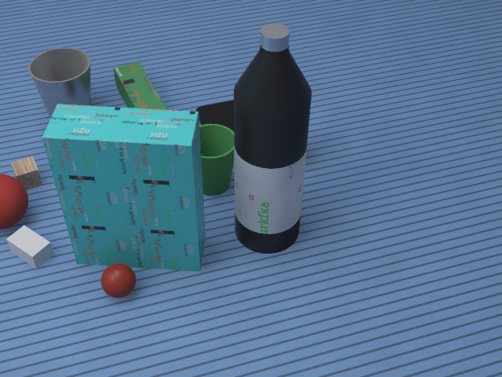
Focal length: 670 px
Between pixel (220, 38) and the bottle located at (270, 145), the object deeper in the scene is pixel (220, 38).
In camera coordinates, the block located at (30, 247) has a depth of 86.2 centimeters.
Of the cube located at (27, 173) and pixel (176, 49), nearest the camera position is the cube located at (27, 173).
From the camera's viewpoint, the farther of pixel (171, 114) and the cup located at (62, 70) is the cup located at (62, 70).
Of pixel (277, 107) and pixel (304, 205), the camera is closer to pixel (277, 107).
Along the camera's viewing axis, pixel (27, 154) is 102.2 centimeters out.
